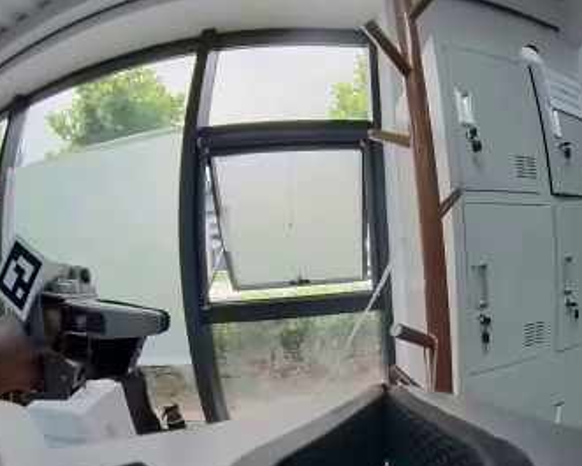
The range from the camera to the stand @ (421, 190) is 0.33 m.
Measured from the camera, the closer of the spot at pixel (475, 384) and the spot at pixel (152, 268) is the spot at pixel (475, 384).
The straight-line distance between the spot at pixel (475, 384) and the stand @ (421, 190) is 0.53 m.
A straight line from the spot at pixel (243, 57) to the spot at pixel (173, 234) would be 1.12 m long.
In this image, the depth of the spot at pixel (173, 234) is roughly 1.44 m.
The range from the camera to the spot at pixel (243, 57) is 1.57 m.
